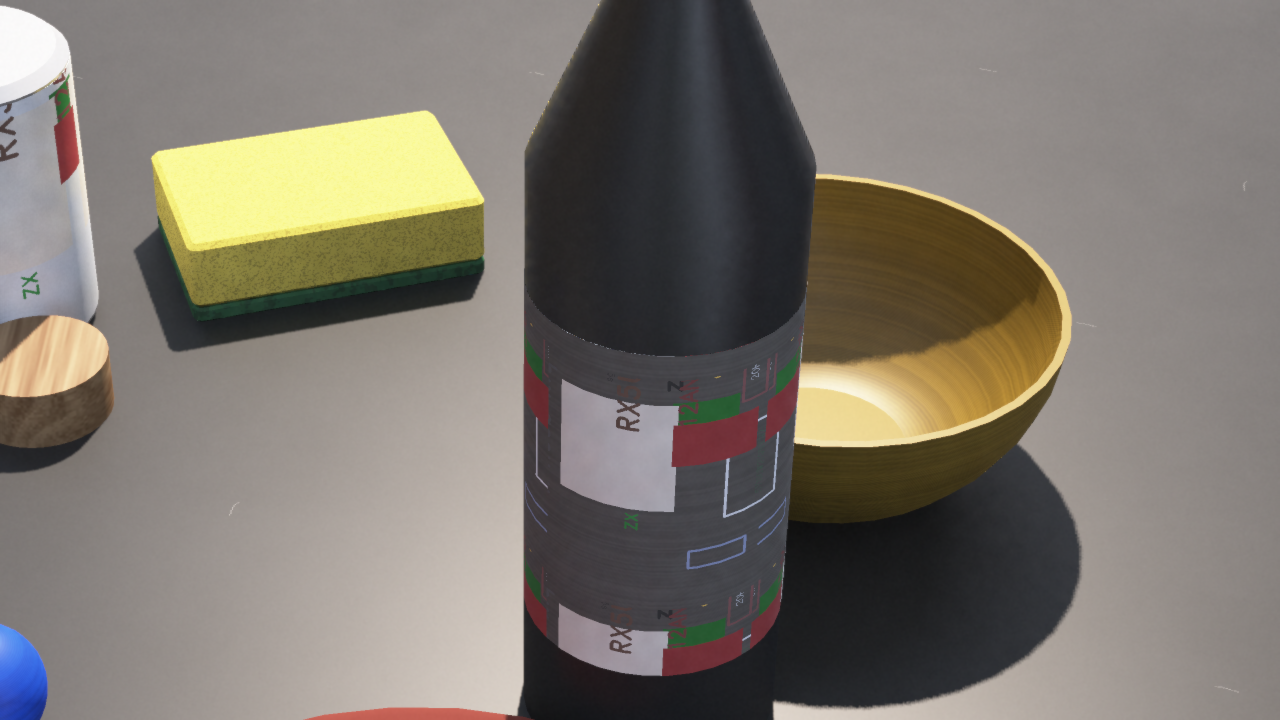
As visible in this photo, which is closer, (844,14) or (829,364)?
(829,364)

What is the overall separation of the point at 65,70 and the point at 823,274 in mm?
275

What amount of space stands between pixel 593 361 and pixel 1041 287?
245mm

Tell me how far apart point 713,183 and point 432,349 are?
30.0cm

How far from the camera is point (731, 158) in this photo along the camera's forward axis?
0.599 meters

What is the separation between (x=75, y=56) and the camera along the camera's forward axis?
105.4 cm

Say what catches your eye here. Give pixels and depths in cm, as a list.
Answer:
- sponge [317,214]: 89.1 cm

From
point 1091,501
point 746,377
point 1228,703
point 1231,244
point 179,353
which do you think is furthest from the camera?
point 1231,244

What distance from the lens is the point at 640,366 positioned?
2.044 ft

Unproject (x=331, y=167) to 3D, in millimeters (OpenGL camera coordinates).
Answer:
(-117, 73, -919)

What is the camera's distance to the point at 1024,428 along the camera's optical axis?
0.774m

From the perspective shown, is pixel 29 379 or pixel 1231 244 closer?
pixel 29 379

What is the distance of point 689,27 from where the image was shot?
590 millimetres

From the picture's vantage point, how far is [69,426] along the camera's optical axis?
2.711ft

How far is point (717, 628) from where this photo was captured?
2.229ft

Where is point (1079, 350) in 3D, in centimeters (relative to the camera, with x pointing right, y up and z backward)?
(16.2, 0.3, -89.3)

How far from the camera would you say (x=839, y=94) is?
3.433 ft
